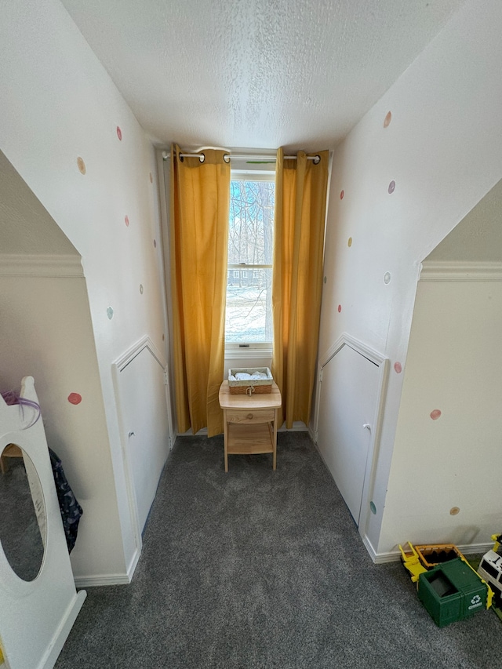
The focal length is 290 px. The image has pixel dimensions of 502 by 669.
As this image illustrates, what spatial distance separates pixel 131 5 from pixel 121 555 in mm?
2172

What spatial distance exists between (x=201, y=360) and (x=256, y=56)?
185 cm

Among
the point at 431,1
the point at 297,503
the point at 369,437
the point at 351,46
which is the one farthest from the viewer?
the point at 297,503

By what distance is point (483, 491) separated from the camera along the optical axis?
4.89 feet

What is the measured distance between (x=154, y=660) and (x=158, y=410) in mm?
1188

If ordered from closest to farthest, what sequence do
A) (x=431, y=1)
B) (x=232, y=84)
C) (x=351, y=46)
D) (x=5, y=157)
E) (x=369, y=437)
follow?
1. (x=5, y=157)
2. (x=431, y=1)
3. (x=351, y=46)
4. (x=232, y=84)
5. (x=369, y=437)

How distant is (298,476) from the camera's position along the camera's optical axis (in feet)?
6.91

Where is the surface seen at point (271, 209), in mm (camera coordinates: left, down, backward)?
(-156, -981, -2230)

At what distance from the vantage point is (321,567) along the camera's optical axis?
4.90ft

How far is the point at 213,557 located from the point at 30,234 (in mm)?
1730

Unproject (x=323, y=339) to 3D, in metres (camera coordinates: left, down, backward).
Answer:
(-0.57, 0.04, -2.23)

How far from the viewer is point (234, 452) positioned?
6.90 feet

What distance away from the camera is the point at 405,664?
113cm

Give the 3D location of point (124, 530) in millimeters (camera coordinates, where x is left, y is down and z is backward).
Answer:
(612, 947, -1378)

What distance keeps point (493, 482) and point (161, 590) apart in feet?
5.78

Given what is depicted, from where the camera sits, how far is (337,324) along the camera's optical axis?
197cm

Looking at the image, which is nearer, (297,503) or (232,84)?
(232,84)

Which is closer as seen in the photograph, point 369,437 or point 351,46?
point 351,46

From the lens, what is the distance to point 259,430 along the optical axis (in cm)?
231

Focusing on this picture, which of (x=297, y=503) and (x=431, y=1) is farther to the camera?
(x=297, y=503)

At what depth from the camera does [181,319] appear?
2.26 m

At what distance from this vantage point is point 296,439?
8.24 feet

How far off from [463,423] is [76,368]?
175 cm
